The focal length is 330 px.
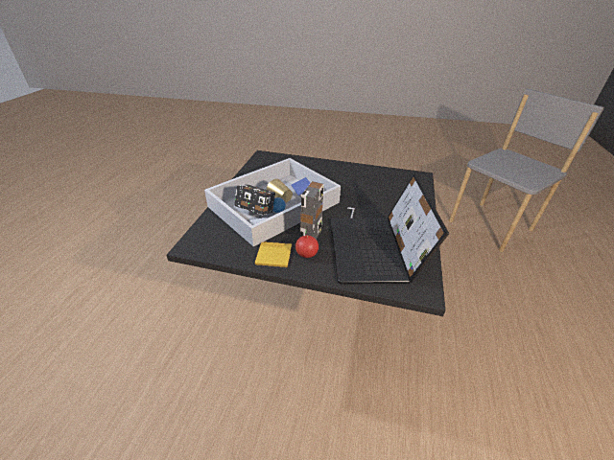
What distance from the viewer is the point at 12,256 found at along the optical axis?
80.04 inches

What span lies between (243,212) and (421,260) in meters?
0.65

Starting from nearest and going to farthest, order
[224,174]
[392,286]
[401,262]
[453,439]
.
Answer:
[392,286] < [401,262] < [453,439] < [224,174]

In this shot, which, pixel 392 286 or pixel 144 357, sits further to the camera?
pixel 144 357

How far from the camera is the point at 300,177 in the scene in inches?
55.26

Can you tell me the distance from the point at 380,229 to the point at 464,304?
97.7 cm

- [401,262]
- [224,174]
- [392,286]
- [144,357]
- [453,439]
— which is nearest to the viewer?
[392,286]

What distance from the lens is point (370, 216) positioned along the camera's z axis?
1231mm

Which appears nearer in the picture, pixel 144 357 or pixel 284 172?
pixel 284 172

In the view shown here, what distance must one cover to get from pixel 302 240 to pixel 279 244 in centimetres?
10.1

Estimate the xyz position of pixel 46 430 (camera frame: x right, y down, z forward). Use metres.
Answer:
(-1.000, 0.771, 1.282)

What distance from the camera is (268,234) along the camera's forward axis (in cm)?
110.4

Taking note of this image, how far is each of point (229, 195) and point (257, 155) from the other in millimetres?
391

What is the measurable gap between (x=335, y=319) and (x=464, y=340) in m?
0.63

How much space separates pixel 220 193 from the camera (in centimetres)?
125.3

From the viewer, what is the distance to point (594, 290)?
1.90 m

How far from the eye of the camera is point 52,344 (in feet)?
5.15

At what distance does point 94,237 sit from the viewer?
218.8 cm

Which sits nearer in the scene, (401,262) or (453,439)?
(401,262)

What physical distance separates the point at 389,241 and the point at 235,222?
513 mm

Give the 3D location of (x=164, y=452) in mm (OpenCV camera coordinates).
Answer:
(-525, 822, 1232)

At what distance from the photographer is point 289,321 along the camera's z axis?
66.80 inches

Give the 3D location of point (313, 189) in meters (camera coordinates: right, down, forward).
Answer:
(0.019, -0.123, 1.011)
